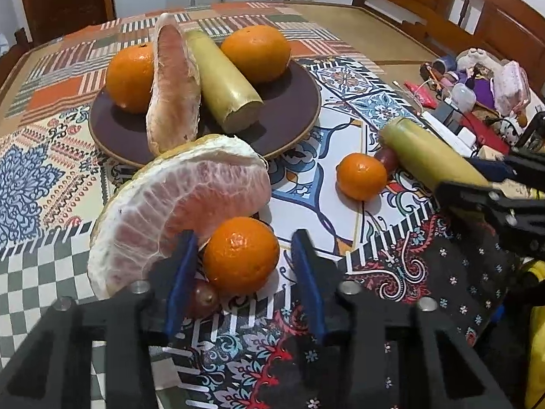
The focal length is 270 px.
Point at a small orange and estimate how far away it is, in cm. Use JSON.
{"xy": [241, 252], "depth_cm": 10.8}
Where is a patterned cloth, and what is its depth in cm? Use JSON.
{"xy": [30, 250], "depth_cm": 13.0}
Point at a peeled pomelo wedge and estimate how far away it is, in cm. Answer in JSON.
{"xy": [205, 181], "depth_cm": 12.8}
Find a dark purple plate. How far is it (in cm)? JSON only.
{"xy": [290, 111], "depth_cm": 20.5}
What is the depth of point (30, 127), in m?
0.22
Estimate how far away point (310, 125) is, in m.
0.18
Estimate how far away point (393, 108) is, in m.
0.25
